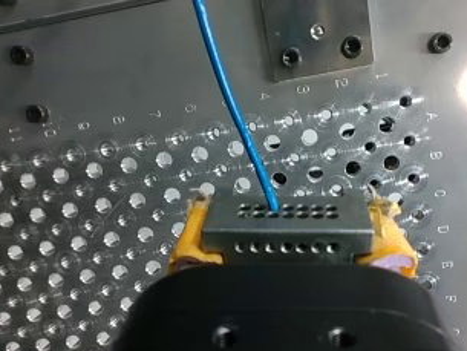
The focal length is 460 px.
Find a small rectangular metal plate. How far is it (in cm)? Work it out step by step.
Location: (308, 25)
Edges: (268, 41), (370, 26)
Span in the image = √((370 − 268)² + (41 − 26)²) = 103 px
True span ≈ 5.2 cm
Depth = focal length × true span / span in the image = 460 × 5.2 / 103 = 23.2 cm
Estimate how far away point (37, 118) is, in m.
0.25
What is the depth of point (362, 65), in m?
0.24
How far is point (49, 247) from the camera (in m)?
0.27
